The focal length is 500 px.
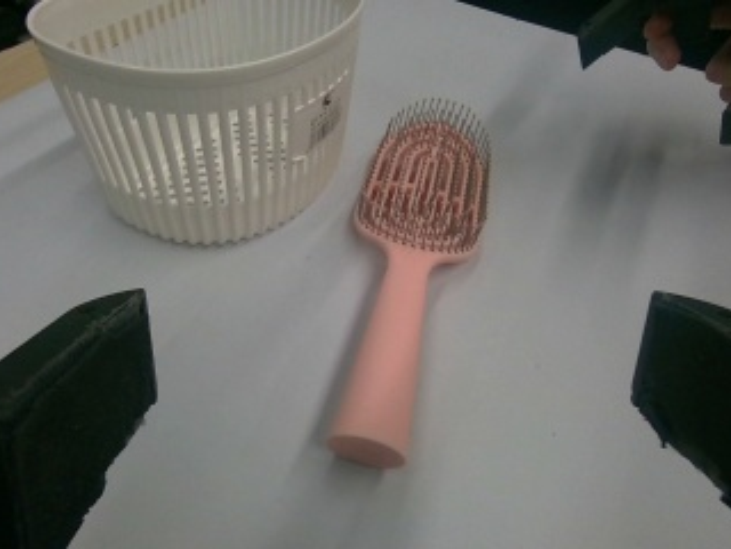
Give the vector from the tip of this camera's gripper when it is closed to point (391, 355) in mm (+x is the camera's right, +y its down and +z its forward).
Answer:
(5, 26, 90)

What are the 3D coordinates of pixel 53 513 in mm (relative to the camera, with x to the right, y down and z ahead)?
(-39, 30, 60)

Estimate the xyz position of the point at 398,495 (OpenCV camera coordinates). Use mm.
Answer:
(13, 86, 194)

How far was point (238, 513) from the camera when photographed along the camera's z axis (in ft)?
0.60

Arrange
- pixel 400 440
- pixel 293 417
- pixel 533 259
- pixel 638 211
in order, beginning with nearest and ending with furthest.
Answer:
pixel 400 440, pixel 293 417, pixel 533 259, pixel 638 211

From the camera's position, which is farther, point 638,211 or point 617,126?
point 617,126

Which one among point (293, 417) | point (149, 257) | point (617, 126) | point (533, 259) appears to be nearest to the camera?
point (293, 417)

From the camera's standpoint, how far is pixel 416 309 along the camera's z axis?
0.738 feet

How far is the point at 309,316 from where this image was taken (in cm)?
24.3

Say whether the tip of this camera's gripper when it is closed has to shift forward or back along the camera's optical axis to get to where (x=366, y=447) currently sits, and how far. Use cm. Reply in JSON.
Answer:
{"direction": "forward", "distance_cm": 7.0}

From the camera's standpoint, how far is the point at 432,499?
19.4cm

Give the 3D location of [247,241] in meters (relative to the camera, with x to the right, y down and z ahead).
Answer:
(-0.065, -0.018, 0.270)

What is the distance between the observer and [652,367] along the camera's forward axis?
84 mm

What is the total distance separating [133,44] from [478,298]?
0.22m

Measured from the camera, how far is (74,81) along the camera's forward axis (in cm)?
19.0

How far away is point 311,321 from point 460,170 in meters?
0.14

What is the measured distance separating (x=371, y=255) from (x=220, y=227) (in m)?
0.08

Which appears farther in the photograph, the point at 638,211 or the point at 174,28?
the point at 638,211

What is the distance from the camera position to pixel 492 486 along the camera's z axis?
200 millimetres

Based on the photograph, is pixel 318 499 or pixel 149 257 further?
pixel 149 257

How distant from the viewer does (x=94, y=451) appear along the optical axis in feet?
0.23

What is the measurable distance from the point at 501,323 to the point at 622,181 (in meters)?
0.16

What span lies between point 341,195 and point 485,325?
0.12 meters

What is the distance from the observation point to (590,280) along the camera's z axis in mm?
281

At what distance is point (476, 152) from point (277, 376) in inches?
7.70

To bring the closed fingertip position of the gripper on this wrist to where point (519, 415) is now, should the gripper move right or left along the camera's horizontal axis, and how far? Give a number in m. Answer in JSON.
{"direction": "right", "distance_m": 0.062}

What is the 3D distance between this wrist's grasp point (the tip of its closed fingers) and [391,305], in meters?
0.11
